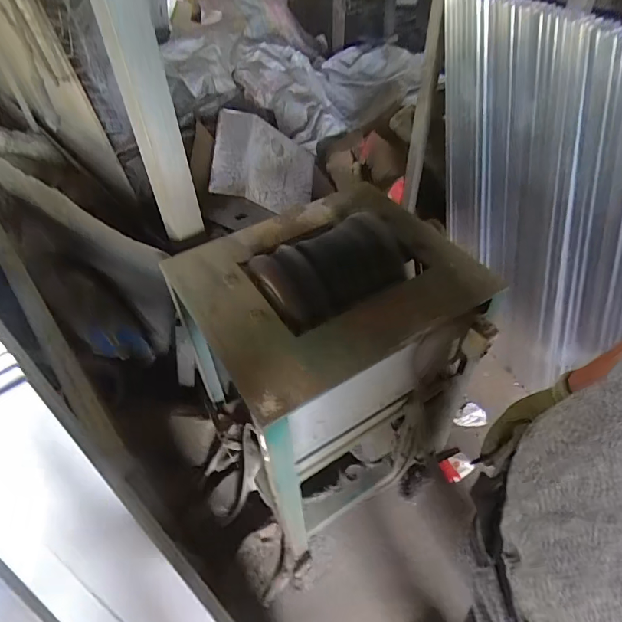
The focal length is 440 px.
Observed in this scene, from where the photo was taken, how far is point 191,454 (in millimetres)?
1213

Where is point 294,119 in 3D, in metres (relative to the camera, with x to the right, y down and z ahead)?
(-0.080, -0.923, 2.124)

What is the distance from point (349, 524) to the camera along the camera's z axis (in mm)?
1320

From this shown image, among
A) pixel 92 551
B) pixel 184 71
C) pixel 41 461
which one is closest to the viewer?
pixel 41 461

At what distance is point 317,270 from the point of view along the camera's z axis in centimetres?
96.5

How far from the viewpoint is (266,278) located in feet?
3.045

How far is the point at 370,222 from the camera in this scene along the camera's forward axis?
1022 mm

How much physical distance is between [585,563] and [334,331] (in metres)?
0.589

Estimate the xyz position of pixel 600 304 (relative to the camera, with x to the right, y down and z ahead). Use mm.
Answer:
(836, -19, 1272)

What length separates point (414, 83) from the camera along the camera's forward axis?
195.8cm

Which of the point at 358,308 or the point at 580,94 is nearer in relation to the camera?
the point at 358,308

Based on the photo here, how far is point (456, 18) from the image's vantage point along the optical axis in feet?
4.439

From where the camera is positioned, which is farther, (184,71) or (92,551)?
(184,71)

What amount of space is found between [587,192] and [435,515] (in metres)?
1.004

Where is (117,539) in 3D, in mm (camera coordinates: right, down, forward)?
(-235, 278, 535)

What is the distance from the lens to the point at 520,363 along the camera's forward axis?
5.090 ft

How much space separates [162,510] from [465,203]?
1462 millimetres

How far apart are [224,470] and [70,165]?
1698mm

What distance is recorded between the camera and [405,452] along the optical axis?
1252mm

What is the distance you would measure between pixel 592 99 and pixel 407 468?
1097 millimetres

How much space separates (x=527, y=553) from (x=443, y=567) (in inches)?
41.55

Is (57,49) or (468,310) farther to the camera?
(57,49)

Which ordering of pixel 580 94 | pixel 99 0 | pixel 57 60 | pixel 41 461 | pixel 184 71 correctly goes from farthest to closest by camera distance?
pixel 184 71 > pixel 57 60 > pixel 580 94 > pixel 99 0 > pixel 41 461
